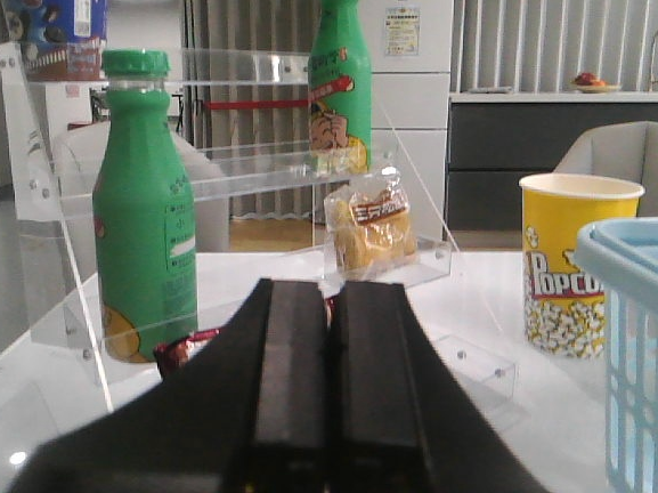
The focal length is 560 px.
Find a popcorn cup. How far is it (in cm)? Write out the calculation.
Pixel: (562, 298)
Opposite edges: (553, 352), (583, 175)
Apparent span = sqrt((583 - 553)**2 + (352 - 175)**2) = 180 px
Actual span ~ 20.0 cm
Distance from the camera = focal length * actual span / apparent span = 560 * 20.0 / 180 = 62.2 cm
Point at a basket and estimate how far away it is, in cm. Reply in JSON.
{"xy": [641, 258], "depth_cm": 32.2}
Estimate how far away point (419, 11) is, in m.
3.24
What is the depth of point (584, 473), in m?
0.42
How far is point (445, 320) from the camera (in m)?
0.69
